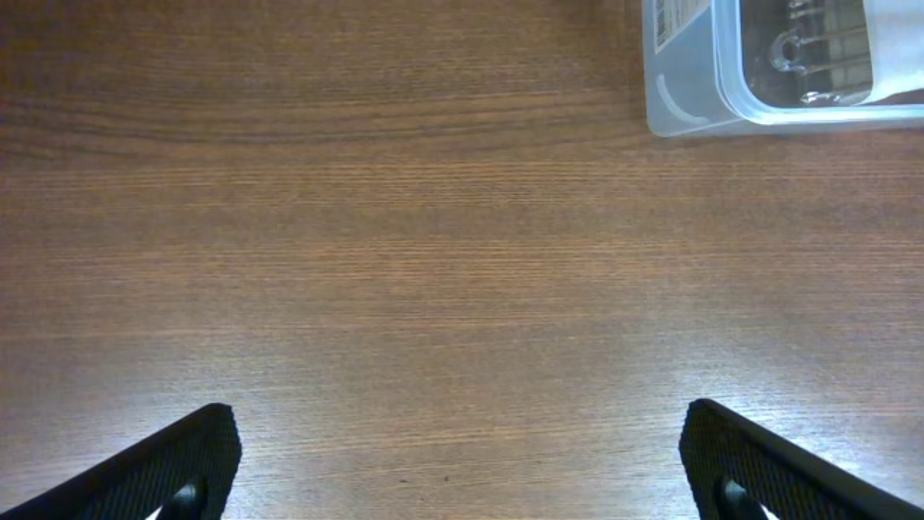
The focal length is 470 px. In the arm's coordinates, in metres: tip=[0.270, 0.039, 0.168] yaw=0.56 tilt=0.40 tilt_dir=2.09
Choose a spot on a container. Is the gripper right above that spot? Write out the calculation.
Container: at (765, 65)
Where the gripper would land: (456, 301)
Offset right in the image ≈ 0.179 m
Offset up in the image ≈ 0.139 m
Image right, in the arm's axes = (cos(yaw), sin(yaw)) = (cos(0.56), sin(0.56)) = (0.847, 0.531)
Image up, in the arm's axes = (-sin(yaw), cos(yaw)) = (-0.531, 0.847)
Move = offset right × image right + offset up × image up = 0.179 × (0.847, 0.531) + 0.139 × (-0.531, 0.847) = (0.078, 0.213) m
Goal = tip + move = (0.270, 0.039) + (0.078, 0.213) = (0.348, 0.252) m
Distance to move = √(0.078² + 0.213²) = 0.227 m
Lined up (within 0.02 m)? 0.227 ≥ 0.02, so no
